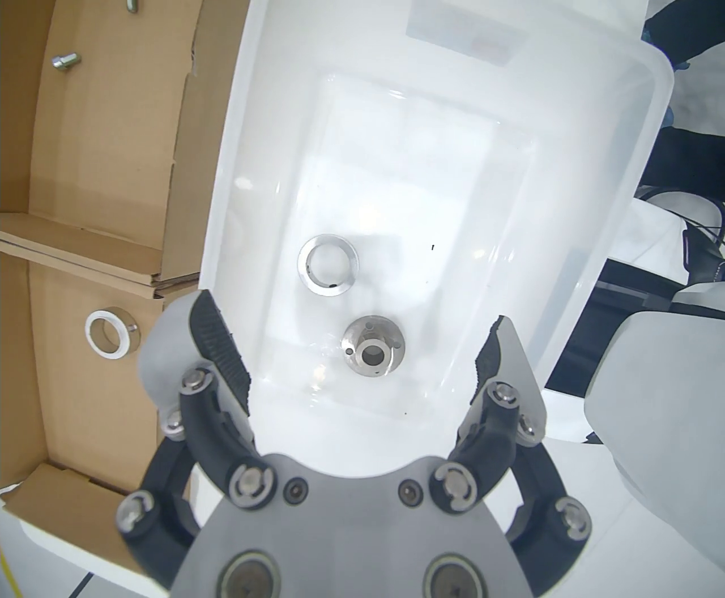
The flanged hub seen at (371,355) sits 0.231 m from the camera.
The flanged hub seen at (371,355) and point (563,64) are 0.273 m apart.
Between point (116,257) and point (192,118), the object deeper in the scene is point (116,257).
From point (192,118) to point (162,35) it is 0.123 m.
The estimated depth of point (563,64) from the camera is 0.187 m.
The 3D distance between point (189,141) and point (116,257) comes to 0.101 m.
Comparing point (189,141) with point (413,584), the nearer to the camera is point (413,584).
